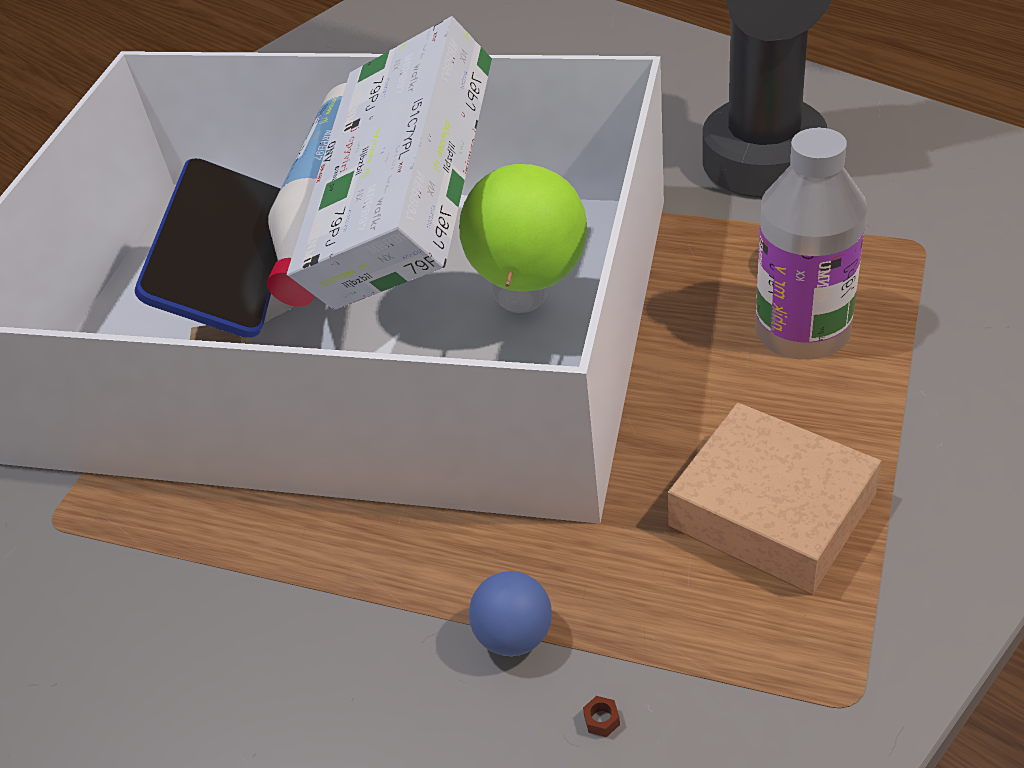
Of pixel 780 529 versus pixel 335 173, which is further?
pixel 335 173

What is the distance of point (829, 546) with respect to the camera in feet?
1.979

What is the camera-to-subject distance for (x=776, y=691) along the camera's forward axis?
0.576 metres

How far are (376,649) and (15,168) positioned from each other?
1.924m

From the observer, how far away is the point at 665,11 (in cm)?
238.6

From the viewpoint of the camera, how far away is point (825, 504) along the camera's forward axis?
2.016ft

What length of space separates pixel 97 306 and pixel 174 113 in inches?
6.44

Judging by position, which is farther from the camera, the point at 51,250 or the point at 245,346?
the point at 51,250

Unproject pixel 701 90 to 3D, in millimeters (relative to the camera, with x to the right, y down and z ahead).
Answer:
(156, -242, 965)

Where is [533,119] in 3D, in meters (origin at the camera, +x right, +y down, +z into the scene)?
(0.015, -0.188, 0.830)

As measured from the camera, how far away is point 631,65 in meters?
0.783

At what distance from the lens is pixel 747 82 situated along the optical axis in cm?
81.1

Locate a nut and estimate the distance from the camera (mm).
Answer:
(597, 707), 577 mm

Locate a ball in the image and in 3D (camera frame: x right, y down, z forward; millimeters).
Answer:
(510, 613), at (-1, 114, 579)

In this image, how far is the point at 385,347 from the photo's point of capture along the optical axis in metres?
0.781

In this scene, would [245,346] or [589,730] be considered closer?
[589,730]

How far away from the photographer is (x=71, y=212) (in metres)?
0.815

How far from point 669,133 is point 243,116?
1.083ft

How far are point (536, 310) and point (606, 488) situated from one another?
0.163 metres
